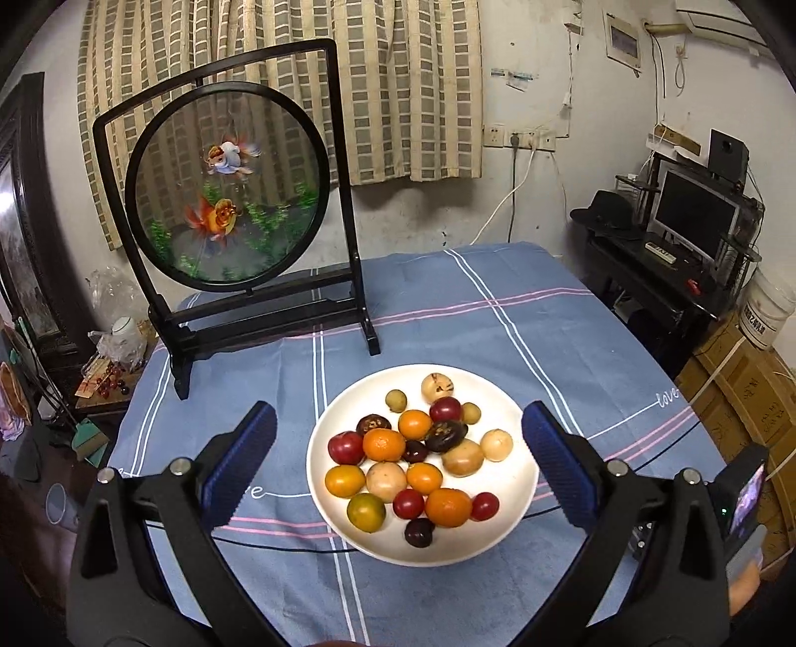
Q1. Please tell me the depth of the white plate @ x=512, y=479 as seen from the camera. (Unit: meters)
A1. I'd say 0.285 m.

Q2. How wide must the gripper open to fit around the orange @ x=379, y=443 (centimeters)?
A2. About 4.3 cm, judging by the image.

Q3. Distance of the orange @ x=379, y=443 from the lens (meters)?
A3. 0.288 m from the camera.

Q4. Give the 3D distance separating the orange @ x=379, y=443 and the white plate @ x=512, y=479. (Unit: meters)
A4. Close to 0.154 m.

